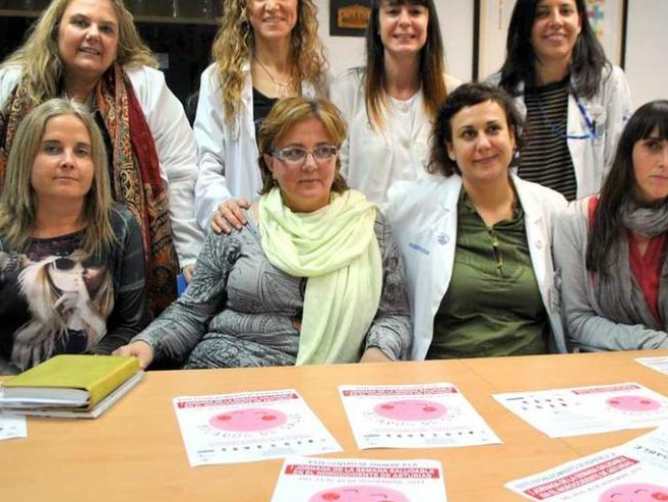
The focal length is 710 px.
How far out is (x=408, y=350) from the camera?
2.07 metres

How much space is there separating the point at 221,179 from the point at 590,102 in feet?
4.42

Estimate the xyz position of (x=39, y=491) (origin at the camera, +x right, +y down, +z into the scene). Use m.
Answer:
(-0.45, 0.37, 1.10)

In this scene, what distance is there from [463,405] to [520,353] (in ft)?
2.19

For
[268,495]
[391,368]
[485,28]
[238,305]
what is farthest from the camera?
[485,28]

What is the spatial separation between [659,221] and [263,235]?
3.75ft

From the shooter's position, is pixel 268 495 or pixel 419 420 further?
pixel 419 420

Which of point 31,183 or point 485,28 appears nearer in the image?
point 31,183

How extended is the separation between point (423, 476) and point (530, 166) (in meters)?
1.67

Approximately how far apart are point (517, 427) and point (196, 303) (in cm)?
104

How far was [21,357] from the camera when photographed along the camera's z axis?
196 cm

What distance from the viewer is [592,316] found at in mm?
2105

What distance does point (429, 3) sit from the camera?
94.5 inches

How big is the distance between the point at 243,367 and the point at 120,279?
1.58ft

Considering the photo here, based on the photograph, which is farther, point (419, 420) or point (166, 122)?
point (166, 122)

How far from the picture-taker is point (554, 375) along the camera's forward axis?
63.7 inches

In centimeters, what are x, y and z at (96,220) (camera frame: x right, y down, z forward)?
(-67, -9, 204)

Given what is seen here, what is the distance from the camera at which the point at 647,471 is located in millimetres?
1118

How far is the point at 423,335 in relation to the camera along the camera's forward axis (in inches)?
81.3

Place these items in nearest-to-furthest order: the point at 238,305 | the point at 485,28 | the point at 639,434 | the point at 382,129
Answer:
the point at 639,434
the point at 238,305
the point at 382,129
the point at 485,28

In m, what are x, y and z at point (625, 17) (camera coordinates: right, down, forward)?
(1.62, -1.29, 3.85)

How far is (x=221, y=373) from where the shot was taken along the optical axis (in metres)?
1.66

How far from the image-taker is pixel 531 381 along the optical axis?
157 cm
